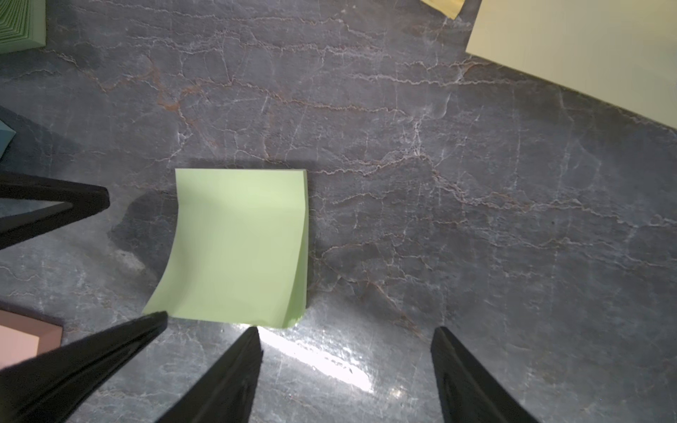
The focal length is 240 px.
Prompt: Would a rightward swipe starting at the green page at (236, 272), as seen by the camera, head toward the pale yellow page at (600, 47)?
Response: Yes.

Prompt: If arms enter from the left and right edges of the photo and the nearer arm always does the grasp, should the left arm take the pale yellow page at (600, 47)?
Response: No.

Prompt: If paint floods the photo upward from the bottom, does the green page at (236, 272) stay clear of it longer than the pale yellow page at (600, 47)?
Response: No.

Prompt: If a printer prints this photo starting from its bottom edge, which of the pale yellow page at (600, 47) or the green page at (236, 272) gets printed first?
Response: The green page.

